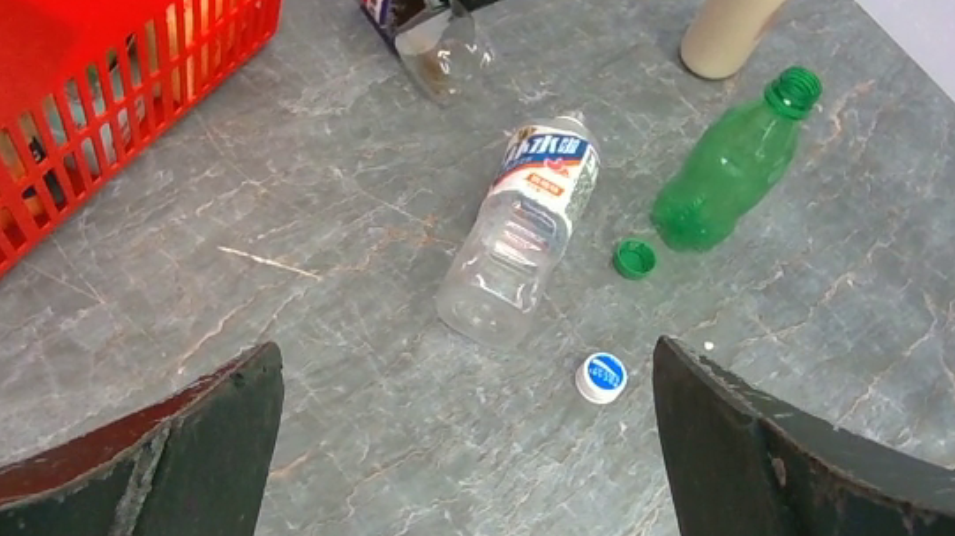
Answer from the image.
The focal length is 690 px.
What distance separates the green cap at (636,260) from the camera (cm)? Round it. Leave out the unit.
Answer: 51
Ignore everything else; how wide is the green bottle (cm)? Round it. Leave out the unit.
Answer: 6
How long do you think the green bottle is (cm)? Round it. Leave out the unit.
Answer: 16
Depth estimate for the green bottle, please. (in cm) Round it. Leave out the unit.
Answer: 45
